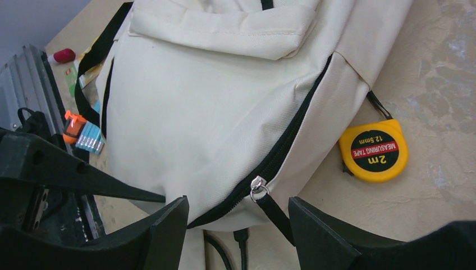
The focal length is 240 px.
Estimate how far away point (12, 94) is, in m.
0.496
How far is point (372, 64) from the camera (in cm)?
20.0
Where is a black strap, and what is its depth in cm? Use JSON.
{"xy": [96, 54], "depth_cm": 41.6}
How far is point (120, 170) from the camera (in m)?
0.253
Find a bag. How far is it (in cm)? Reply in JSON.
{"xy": [235, 81], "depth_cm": 21.6}
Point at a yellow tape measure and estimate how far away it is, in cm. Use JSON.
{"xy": [372, 143], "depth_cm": 22.6}
